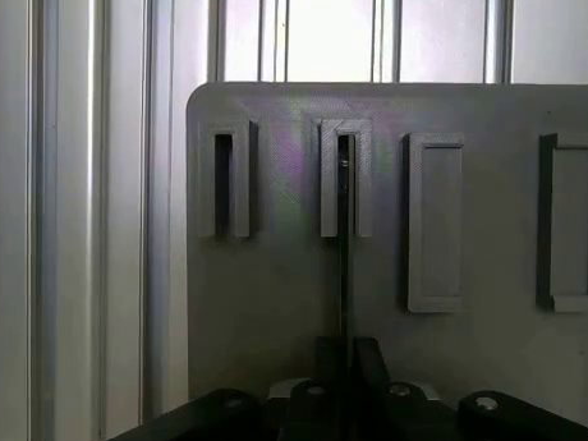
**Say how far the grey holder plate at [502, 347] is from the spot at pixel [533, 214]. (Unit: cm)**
About 4.7cm.

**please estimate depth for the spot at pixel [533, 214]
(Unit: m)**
About 0.168m.

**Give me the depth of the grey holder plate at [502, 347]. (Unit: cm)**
About 17.2cm.

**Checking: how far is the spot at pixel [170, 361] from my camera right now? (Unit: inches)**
About 7.2in.

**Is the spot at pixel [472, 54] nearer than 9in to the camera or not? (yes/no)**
Yes.

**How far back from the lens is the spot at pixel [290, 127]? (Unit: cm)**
About 16.7cm.

